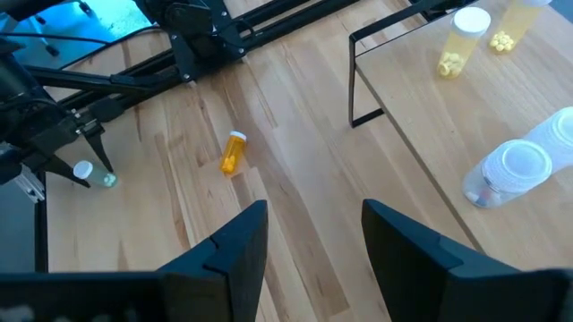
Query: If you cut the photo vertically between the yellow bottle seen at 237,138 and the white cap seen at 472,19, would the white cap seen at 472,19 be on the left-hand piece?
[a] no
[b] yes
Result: a
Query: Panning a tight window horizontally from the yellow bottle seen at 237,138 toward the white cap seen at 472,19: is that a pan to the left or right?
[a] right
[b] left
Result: a
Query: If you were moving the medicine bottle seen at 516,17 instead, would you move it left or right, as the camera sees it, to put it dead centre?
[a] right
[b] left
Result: b
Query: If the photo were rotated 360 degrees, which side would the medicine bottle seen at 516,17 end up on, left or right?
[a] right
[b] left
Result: a
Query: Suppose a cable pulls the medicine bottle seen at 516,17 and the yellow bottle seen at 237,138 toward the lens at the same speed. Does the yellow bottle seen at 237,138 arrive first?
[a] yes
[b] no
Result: b
